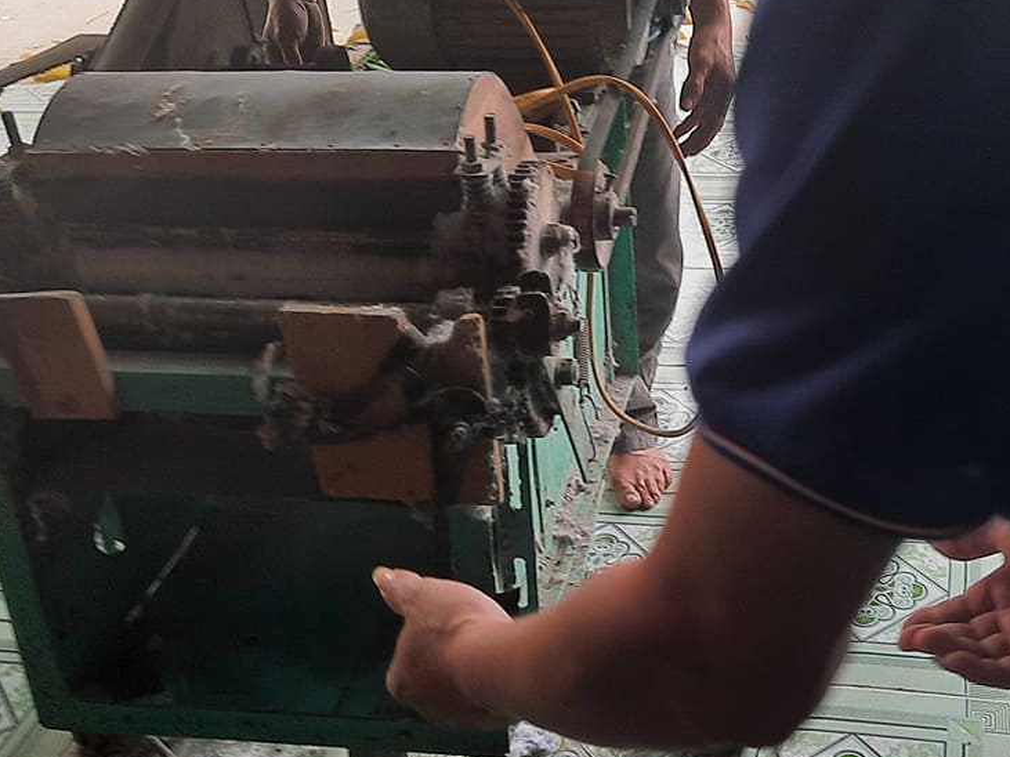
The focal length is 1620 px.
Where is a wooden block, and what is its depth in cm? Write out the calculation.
Pixel: (339, 344)
Edges: (286, 350), (409, 332)
Size in the image = √((409 - 286)² + (350 - 332)²) = 124 px
True size ≈ 13.0 cm
Distance from the camera = focal length × true size / size in the image = 1620 × 13.0 / 124 = 169.8 cm
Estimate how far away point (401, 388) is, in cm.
171.3
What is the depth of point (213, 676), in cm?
205.0
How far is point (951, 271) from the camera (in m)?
0.95
